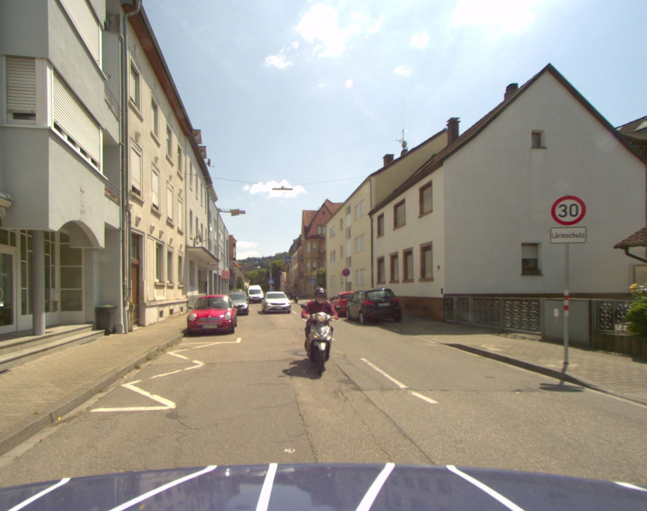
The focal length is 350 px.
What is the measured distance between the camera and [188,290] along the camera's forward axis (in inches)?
814

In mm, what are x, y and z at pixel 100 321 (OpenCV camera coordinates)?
(-6911, 2017, 9648)

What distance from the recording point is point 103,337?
31.5 feet

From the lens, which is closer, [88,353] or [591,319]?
[88,353]

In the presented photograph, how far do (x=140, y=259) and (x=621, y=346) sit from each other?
14.3 metres

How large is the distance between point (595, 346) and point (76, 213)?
12314 mm

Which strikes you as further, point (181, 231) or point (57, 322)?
point (181, 231)

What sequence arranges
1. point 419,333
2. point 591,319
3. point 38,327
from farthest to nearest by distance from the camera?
point 419,333, point 591,319, point 38,327

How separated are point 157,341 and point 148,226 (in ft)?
18.9

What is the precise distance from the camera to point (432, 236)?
669 inches

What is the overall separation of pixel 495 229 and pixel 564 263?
366 centimetres

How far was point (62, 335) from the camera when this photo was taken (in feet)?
25.8

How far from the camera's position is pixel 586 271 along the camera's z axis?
17525 mm

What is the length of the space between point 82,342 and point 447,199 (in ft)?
48.5

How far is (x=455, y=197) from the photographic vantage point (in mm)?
16252

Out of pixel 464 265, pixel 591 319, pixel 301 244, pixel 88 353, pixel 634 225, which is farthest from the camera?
pixel 301 244

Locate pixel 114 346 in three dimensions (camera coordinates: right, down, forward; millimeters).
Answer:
(-5885, 2532, 8715)

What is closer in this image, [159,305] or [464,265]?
[159,305]

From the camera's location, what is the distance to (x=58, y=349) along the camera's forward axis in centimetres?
700

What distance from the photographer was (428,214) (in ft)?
56.8

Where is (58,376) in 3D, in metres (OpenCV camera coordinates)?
(-4.85, 2.19, 5.49)

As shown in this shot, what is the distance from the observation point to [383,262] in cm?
2383

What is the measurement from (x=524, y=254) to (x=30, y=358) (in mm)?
18474
